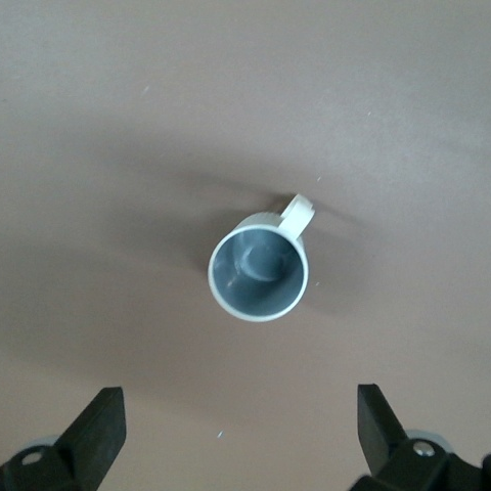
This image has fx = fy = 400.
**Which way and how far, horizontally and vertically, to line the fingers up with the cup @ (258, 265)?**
2 millimeters right and 10 millimeters up, roughly.

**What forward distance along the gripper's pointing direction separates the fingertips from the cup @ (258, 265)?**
Roughly 265 millimeters ahead of the tips.

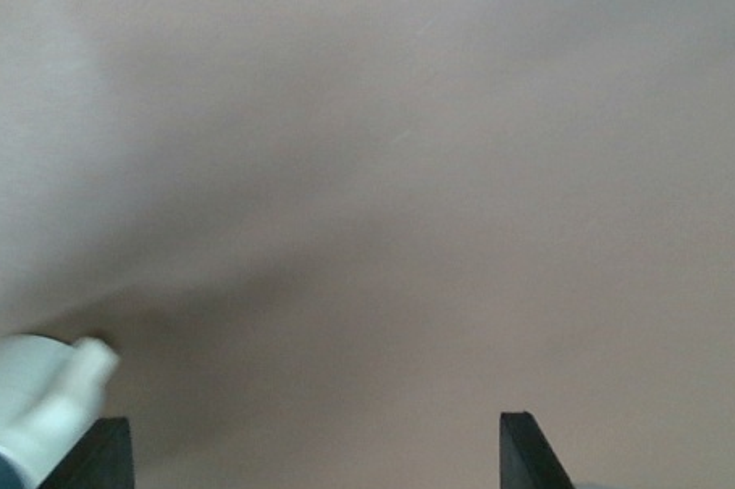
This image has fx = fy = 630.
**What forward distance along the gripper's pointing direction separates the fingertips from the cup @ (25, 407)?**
Roughly 159 millimeters ahead of the tips.

